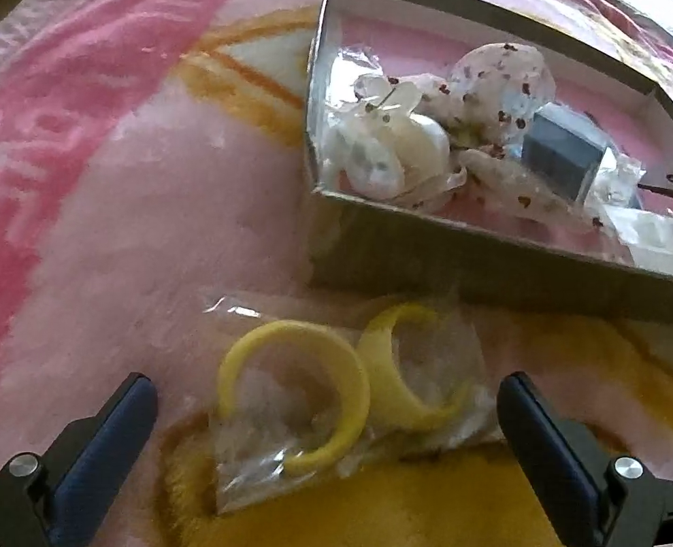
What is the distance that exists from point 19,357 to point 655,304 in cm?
23.2

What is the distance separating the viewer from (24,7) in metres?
0.190

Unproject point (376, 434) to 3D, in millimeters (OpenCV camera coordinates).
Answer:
(11, 42, 105)

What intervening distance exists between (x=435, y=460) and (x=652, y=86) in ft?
1.234

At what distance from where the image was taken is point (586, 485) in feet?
0.209

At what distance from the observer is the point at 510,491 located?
106 millimetres

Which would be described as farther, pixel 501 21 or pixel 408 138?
pixel 501 21

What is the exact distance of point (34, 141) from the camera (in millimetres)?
147

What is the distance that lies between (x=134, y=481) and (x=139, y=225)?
8.5cm

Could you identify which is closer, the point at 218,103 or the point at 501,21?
the point at 218,103

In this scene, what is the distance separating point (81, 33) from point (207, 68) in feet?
0.341

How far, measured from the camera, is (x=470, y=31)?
257 mm

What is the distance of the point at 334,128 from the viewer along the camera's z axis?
13.6 cm

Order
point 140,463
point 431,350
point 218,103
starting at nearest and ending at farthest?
point 140,463 < point 431,350 < point 218,103

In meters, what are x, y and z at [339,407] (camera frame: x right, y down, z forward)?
(0.001, 0.035, 0.106)

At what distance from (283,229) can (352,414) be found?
0.070 metres

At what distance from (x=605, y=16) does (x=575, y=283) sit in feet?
2.291

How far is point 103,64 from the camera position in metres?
0.187

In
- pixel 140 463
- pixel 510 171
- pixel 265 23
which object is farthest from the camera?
pixel 265 23

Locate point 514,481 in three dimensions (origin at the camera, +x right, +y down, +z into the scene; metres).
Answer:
(0.054, 0.063, 0.108)

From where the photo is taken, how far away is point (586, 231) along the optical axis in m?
0.151

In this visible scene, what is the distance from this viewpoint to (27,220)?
125 millimetres

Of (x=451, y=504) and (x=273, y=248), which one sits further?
(x=273, y=248)
